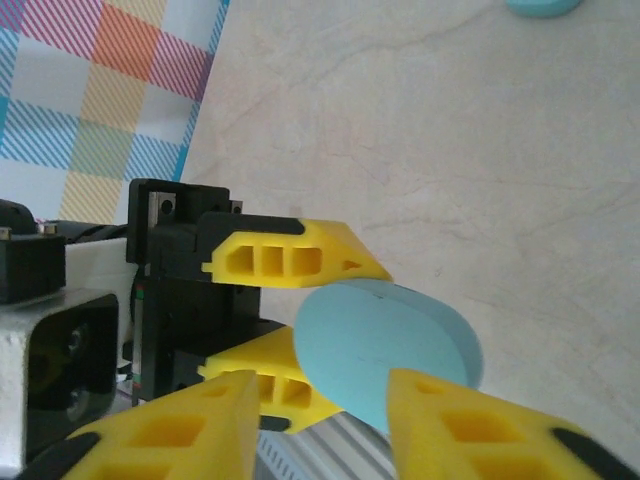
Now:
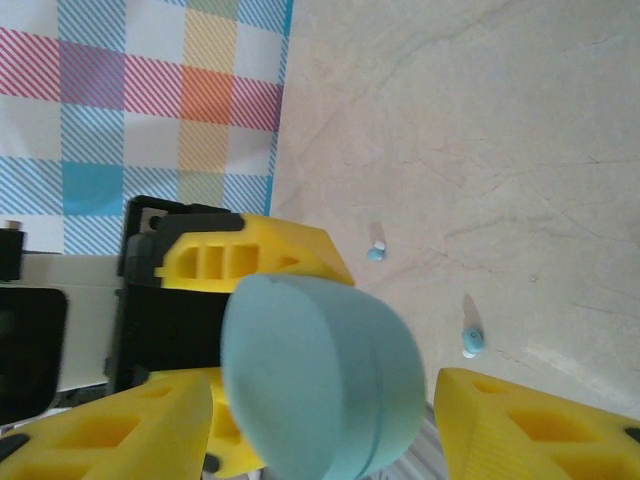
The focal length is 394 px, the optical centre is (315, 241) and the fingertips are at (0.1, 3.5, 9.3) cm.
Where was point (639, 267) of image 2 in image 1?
[519, 270]
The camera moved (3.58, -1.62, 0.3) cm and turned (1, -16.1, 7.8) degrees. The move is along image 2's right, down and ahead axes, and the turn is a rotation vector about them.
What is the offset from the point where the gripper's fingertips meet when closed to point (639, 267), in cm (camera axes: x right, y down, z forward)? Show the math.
Match in image 1: (519, 270)
Lens distortion: small
Corrected for the turn = (519, 270) rotated by (-1, 16.1, -7.8) degrees = (692, 241)
Parallax in x = 692 - 639 = 53 px
Pixels from centre = 692 - 315 = 377 px
Depth = (focal length * move right - pixels from centre * move ahead) / parallax = (394 * 3.58 - 377 * 0.3) / 53 = (1410.52 - 113.1) / 53 = 1297.42 / 53 = 24.5 cm
Right of the camera ≈ 20.4 cm
Down from the camera ≈ 1.6 cm
Offset = (right, down, depth) - fingertips = (20.4, 1.6, 24.5) - (0.1, 3.5, 9.3) = (20.3, -1.9, 15.2) cm
Between the fingers? no
